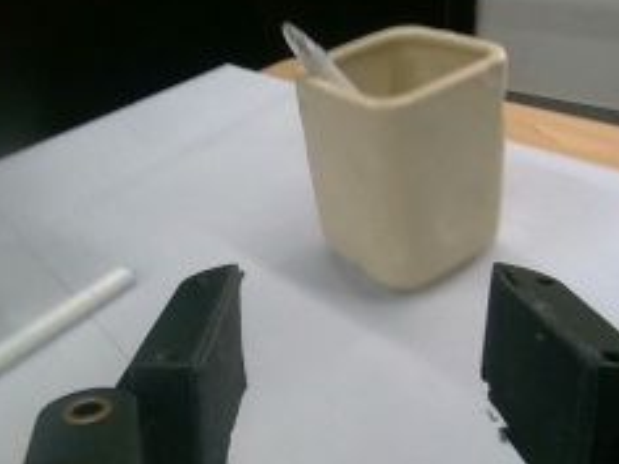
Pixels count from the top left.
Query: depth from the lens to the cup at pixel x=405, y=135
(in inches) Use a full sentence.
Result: The cup at pixel x=405, y=135 appears at a camera distance of 9.4 in.
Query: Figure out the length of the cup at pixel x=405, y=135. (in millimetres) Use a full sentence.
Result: A ruler laid along the cup at pixel x=405, y=135 would read about 138 mm.
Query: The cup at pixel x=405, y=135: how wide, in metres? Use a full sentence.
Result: The physical width of the cup at pixel x=405, y=135 comes out to 0.095 m.
